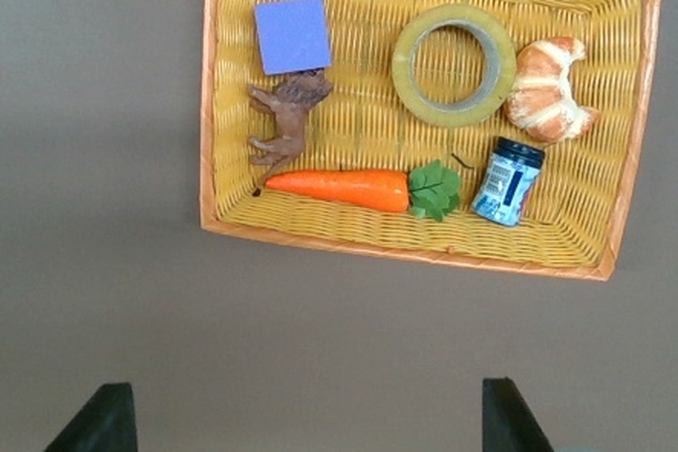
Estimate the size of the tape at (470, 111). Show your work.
True span ≈ 11.0 cm
Edge pixels: (392, 65), (515, 65)
Apparent span = 515 - 392 = 123 px
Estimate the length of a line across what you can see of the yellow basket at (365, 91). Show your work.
True span ≈ 39.3 cm
Edge pixels: (204, 72), (643, 124)
Apparent span = √((643 - 204)² + (124 - 72)²) = 442 px
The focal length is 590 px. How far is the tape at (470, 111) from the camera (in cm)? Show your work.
Depth = focal length × true span / apparent span = 590 × 11.0 / 123 = 52.8 cm
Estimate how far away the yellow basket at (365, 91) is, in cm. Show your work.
Depth = focal length × true span / apparent span = 590 × 39.3 / 442 = 52.5 cm
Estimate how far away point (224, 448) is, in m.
0.658
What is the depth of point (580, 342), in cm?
63.1
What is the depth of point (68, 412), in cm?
65.1
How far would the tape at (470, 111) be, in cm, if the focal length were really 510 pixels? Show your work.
Depth = focal length × true span / apparent span = 510 × 11.0 / 123 = 45.6 cm
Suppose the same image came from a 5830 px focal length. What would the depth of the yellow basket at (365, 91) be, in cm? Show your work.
Depth = focal length × true span / apparent span = 5830 × 39.3 / 442 = 518.4 cm
